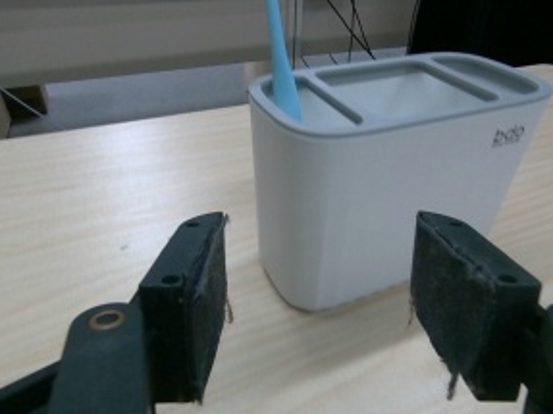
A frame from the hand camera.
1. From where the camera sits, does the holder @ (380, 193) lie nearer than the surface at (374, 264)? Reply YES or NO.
YES
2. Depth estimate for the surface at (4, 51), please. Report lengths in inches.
52
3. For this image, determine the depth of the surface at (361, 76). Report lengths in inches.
9
